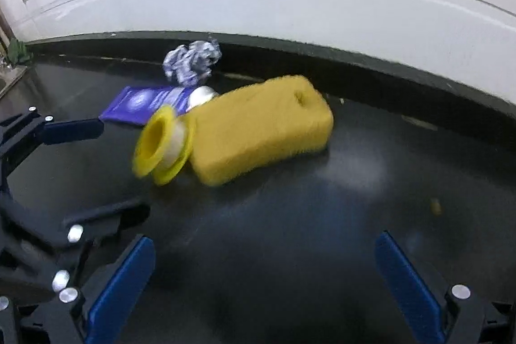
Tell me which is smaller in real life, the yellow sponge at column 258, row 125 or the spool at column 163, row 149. The spool.
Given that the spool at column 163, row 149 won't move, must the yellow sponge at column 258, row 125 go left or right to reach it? Left.
